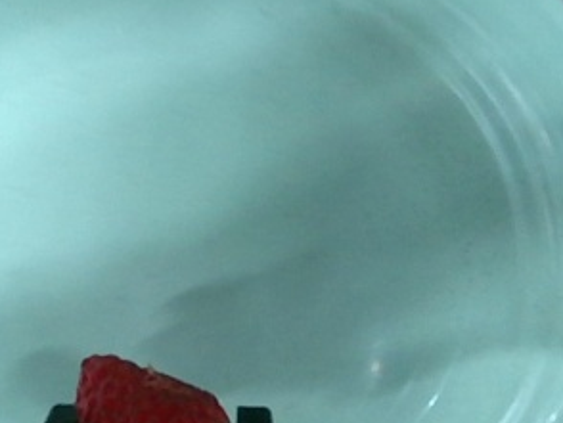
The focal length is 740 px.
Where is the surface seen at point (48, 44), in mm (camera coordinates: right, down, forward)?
(-44, -32, 135)

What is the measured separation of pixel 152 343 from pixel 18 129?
0.057 meters

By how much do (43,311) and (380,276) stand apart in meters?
0.074

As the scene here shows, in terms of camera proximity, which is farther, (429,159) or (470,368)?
(470,368)

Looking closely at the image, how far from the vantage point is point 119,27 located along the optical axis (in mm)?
135

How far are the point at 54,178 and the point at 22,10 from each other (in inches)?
1.37

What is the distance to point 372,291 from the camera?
0.166 m

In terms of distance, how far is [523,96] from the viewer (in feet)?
0.457

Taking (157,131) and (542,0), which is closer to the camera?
(542,0)

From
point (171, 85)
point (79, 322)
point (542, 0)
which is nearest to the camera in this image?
point (542, 0)

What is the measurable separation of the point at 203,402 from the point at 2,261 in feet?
0.170

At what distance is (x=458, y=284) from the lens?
165 millimetres

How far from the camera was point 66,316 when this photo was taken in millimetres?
162

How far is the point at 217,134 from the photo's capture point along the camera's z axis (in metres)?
0.147

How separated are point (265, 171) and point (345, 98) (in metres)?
0.022

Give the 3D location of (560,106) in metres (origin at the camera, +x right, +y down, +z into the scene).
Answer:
(0.049, -0.019, 0.136)

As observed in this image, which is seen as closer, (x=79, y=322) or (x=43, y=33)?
(x=43, y=33)

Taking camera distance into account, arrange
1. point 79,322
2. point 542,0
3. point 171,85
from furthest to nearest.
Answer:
point 79,322 → point 171,85 → point 542,0

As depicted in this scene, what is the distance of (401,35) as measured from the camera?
0.452 feet

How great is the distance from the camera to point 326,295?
16.5 centimetres

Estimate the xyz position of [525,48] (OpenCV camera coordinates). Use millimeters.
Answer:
(42, -28, 131)

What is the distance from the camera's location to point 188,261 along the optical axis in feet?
0.521

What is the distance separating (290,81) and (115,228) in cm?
4.8
